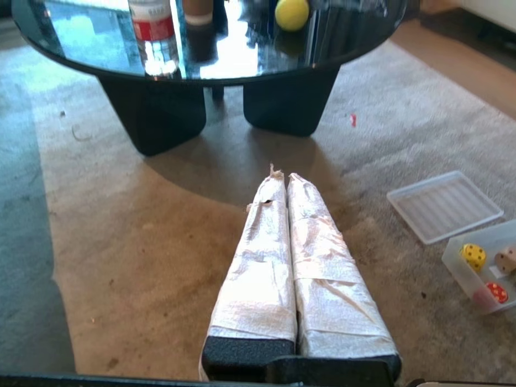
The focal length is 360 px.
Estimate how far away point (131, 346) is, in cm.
76.3
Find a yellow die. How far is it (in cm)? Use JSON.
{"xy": [473, 253], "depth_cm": 85.0}
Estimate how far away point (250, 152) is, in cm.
114.4
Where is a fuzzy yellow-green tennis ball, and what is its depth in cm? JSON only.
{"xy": [296, 21], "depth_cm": 71.1}
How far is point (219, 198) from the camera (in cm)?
102.1
